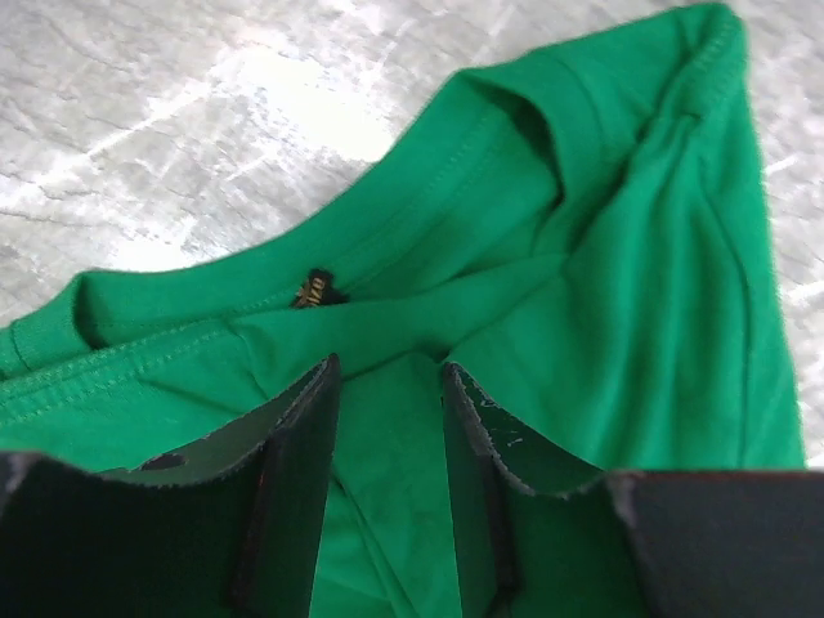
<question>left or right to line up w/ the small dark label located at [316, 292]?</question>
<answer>left</answer>
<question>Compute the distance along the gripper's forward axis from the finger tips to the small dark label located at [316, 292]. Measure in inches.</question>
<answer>0.8</answer>
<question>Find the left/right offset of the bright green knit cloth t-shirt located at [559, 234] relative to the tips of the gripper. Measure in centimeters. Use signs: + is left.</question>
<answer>-5.3</answer>
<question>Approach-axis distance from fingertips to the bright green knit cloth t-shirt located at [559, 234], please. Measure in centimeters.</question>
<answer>4.1</answer>
